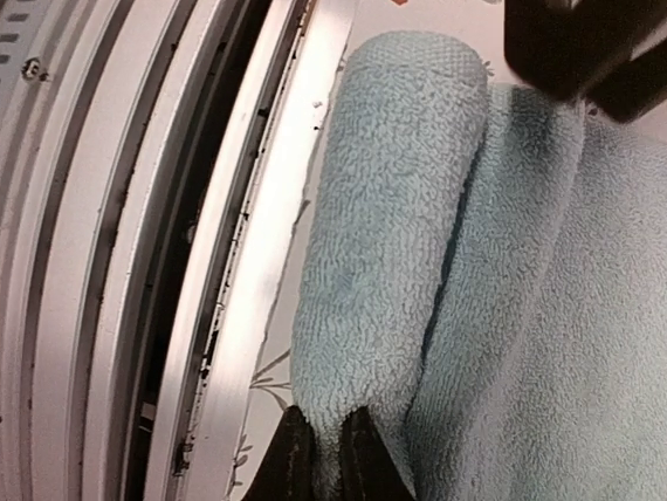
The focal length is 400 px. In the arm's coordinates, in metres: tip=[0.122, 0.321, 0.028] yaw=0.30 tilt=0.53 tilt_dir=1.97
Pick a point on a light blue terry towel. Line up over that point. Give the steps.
Light blue terry towel: pixel (497, 287)
Spot straight below the gripper: (326, 421)
Error right in the image ≈ 0.048 m
Error up in the image ≈ 0.032 m
Image right, in the arm's axes = (cos(yaw), sin(yaw)) = (cos(0.30), sin(0.30)) = (0.955, 0.296)
Image up, in the arm's axes = (-sin(yaw), cos(yaw)) = (-0.296, 0.955)
Move = error right × image right + error up × image up = 0.048 × (0.955, 0.296) + 0.032 × (-0.296, 0.955) = (0.036, 0.045) m
Goal = tip + move = (0.122, 0.321) + (0.036, 0.045) = (0.158, 0.366) m
Length of the move = √(0.036² + 0.045²) = 0.058 m
Lined up before the move (within 0.02 m)? 0.058 ≥ 0.02, so no
